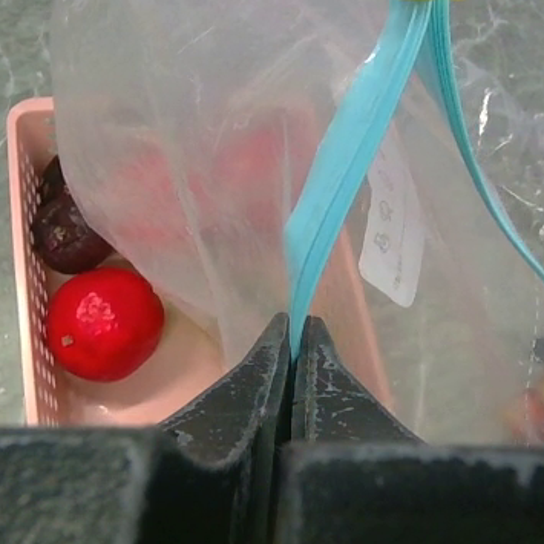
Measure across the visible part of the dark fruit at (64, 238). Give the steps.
True size: about 4.8 cm
Opposite edges: (41, 208), (88, 268)
Size in the image = sqrt((88 - 41)^2 + (268 - 208)^2) = 76 px
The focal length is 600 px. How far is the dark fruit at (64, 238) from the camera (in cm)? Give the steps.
Distance = focal length * true size / size in the image = 600 * 4.8 / 76 = 37.9 cm
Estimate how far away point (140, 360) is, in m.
0.393
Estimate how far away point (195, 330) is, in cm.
44.6
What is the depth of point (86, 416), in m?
0.403
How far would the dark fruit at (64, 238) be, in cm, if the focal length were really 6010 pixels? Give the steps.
Distance = focal length * true size / size in the image = 6010 * 4.8 / 76 = 379.6 cm
